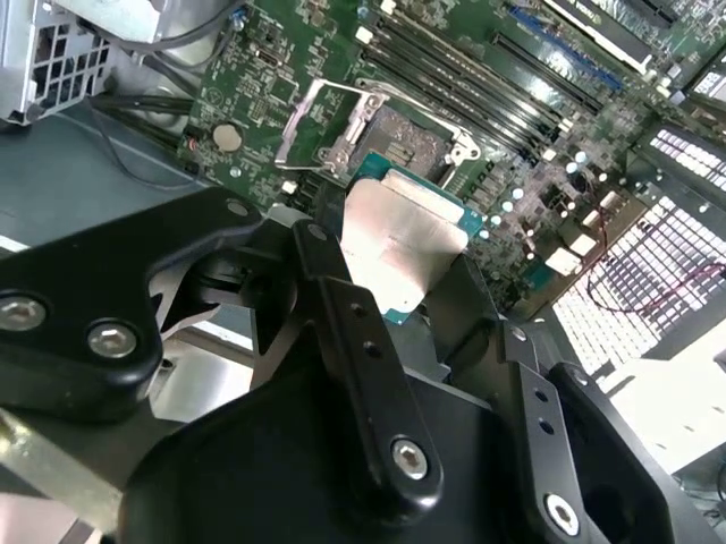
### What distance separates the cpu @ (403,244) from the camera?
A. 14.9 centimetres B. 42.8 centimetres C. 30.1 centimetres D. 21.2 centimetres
A.

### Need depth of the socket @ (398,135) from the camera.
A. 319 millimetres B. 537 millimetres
A.

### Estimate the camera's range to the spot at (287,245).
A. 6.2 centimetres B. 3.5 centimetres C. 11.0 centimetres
C.

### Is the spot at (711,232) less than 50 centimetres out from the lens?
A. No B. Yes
B.

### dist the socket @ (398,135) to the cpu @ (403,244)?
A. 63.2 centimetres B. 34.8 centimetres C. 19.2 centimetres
C.

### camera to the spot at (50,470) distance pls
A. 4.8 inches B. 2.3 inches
B.

